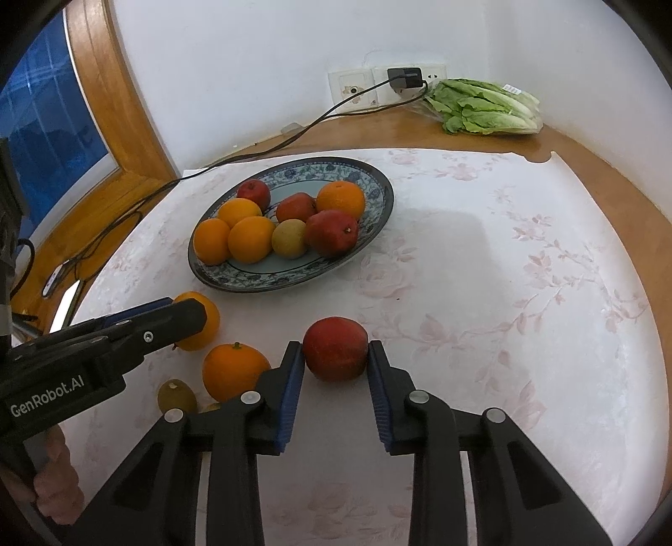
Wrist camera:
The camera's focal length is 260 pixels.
**Measured side to side, is the red fruit at x=337, y=342 larger than 1 centimeter?**
yep

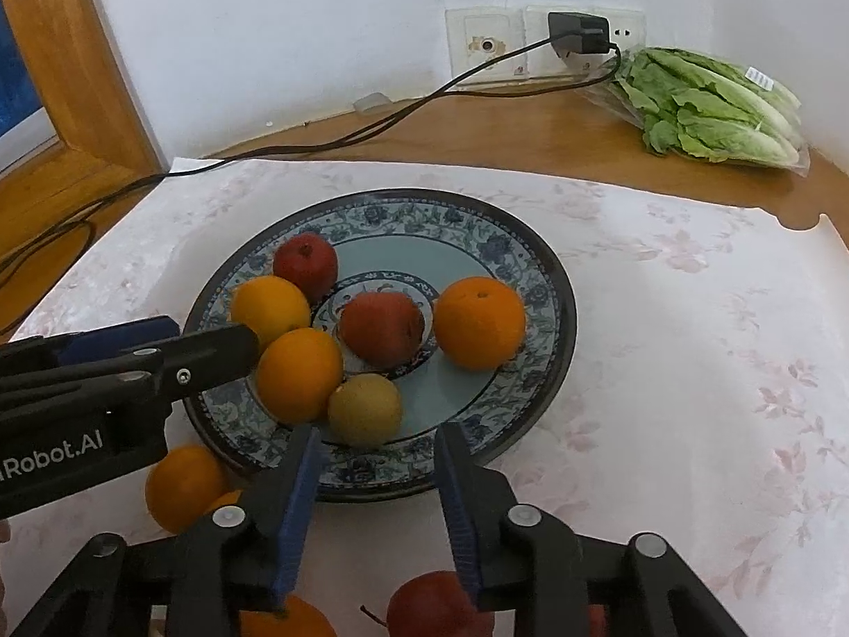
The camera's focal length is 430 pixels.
**Measured side to side, is the orange at x=477, y=315 larger than 1 centimeter?**
yep

